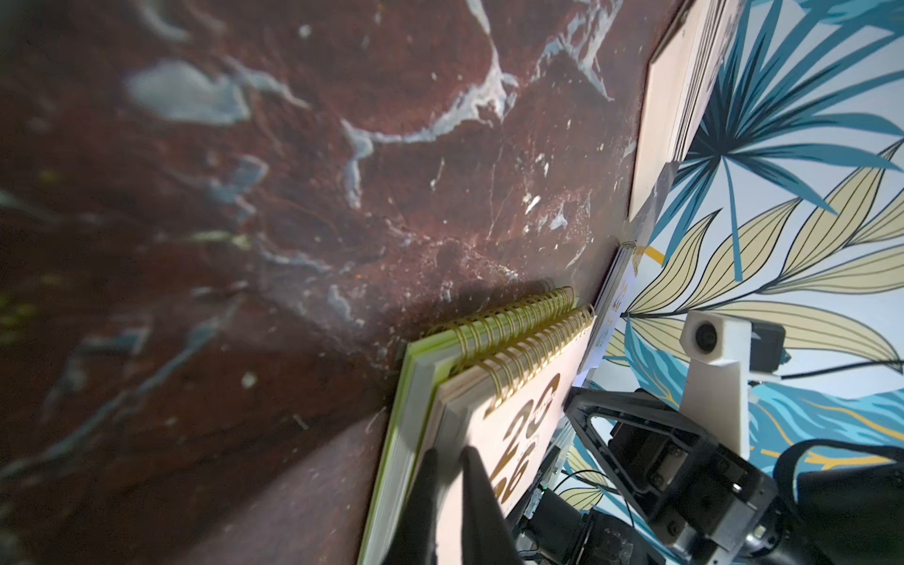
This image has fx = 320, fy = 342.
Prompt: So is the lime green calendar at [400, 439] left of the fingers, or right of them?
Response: left

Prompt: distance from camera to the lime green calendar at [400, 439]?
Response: 10 centimetres

